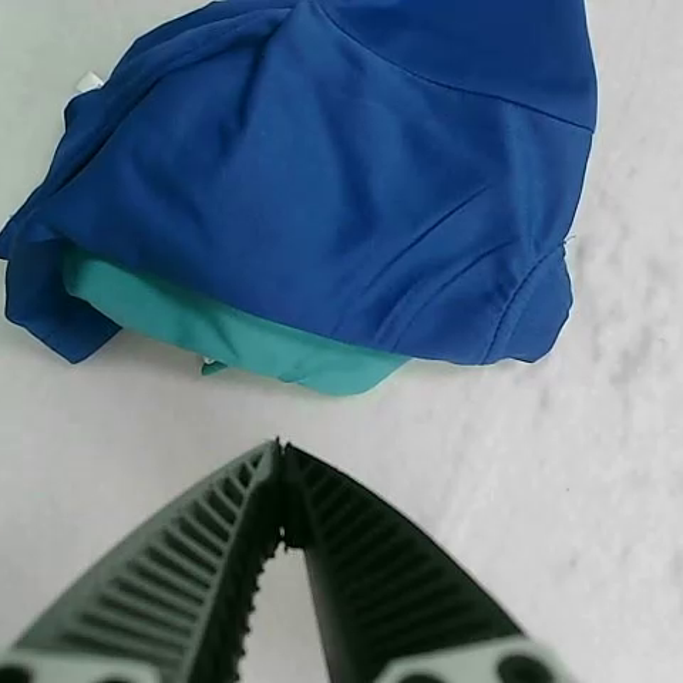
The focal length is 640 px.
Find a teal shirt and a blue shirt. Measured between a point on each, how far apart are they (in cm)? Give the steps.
Teal shirt: at (275, 350), depth: about 27.5 cm
Blue shirt: at (347, 184), depth: about 26.0 cm
Offset in the image plane: about 7.4 cm
Depth offset = 27.5 - 26.0 = 1.5 cm
Distance = sqrt(offset in the image plane^2 + depth offset^2) = sqrt(7.4^2 + 1.5^2) = 7.6 cm
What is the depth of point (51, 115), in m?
0.357
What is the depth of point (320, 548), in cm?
10.0
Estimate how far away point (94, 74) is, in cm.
35.4
